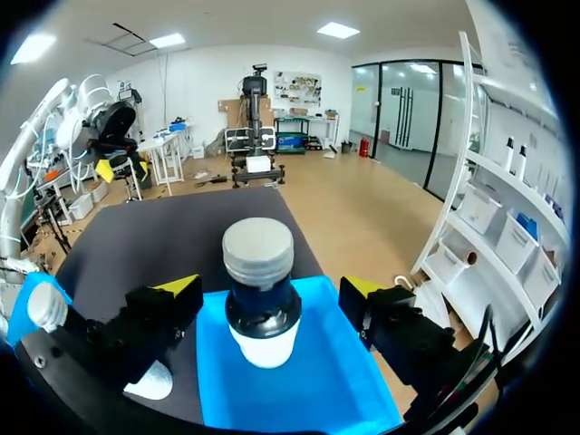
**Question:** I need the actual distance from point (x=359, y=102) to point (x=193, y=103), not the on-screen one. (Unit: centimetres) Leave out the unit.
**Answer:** 371

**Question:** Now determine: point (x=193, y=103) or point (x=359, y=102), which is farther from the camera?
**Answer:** point (x=359, y=102)

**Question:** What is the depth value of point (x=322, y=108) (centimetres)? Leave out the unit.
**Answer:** 394

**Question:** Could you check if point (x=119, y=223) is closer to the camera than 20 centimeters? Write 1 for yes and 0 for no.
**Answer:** 0

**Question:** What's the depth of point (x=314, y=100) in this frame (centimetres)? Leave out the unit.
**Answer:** 381

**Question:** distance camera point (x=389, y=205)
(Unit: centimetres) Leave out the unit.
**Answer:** 208

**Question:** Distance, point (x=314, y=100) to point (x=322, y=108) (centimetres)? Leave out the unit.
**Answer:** 27

